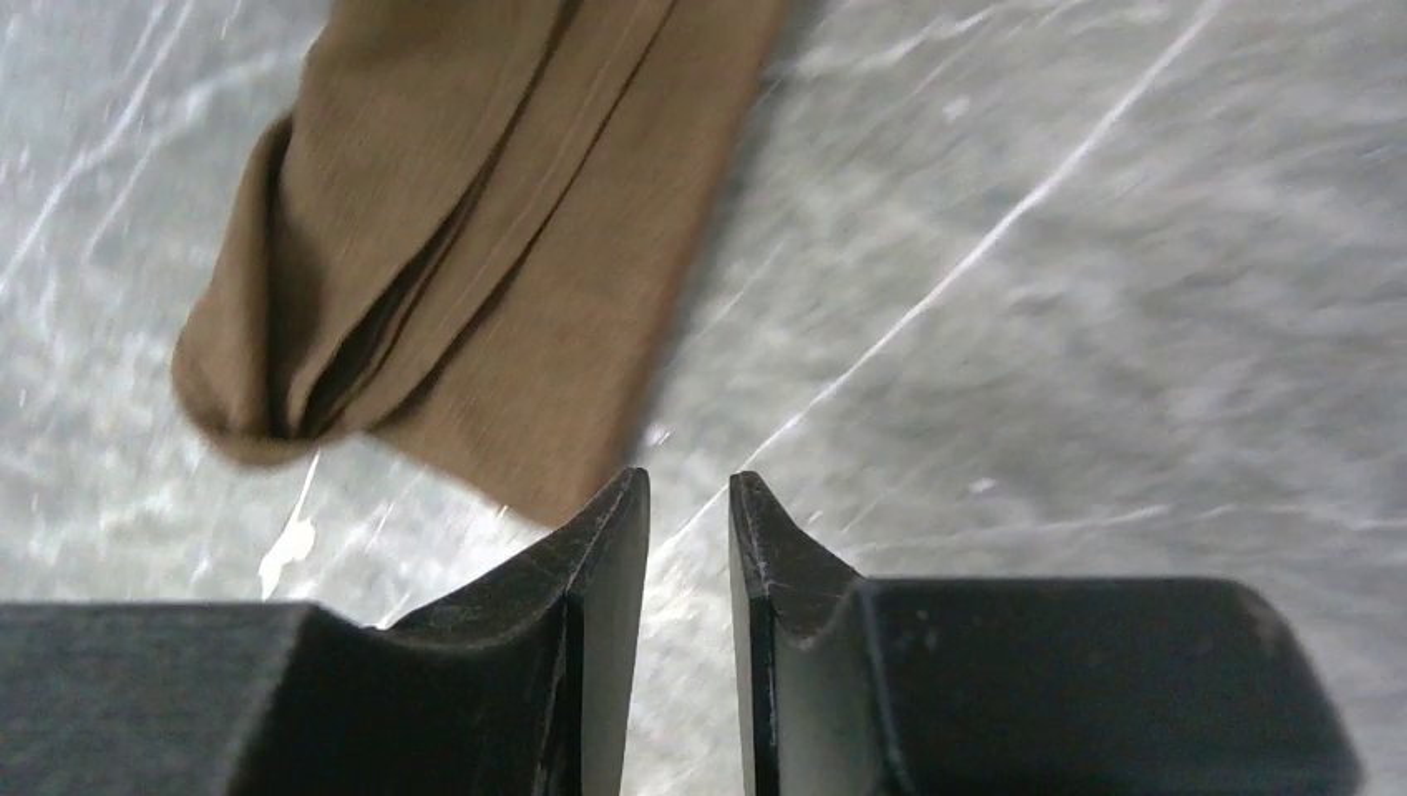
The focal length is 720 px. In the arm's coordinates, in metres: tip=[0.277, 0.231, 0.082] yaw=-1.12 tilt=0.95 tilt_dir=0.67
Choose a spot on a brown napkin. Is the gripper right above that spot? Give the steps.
Brown napkin: pixel (432, 310)
Spot straight below the gripper: (768, 467)
Error right in the image ≈ -0.109 m
Error up in the image ≈ 0.050 m
Image right, in the arm's axes = (cos(yaw), sin(yaw)) = (cos(-1.12), sin(-1.12)) = (0.436, -0.900)
Image up, in the arm's axes = (-sin(yaw), cos(yaw)) = (0.900, 0.436)
Move = error right * image right + error up * image up = -0.109 * (0.436, -0.900) + 0.050 * (0.900, 0.436) = (-0.003, 0.120) m
Goal = tip + move = (0.277, 0.231) + (-0.003, 0.120) = (0.274, 0.351) m
Distance to move = sqrt((-0.003)^2 + 0.120^2) = 0.120 m
Lined up (within 0.02 m)? 0.120 >= 0.02, so no
